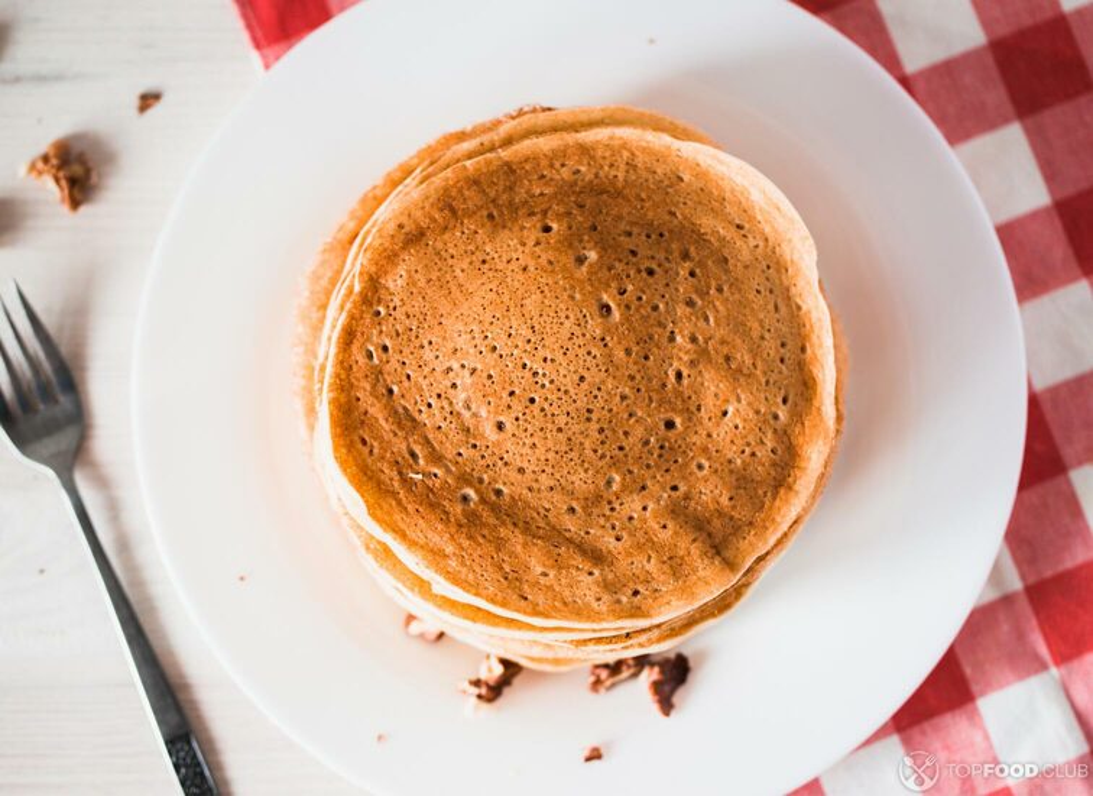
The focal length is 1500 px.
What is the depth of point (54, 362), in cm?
47.2
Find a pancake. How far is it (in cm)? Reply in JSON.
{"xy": [571, 381], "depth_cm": 40.2}
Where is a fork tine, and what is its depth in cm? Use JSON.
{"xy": [48, 348], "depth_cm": 47.1}
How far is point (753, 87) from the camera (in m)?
0.46
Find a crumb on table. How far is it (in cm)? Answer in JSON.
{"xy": [64, 172], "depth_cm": 47.3}
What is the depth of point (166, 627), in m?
0.48
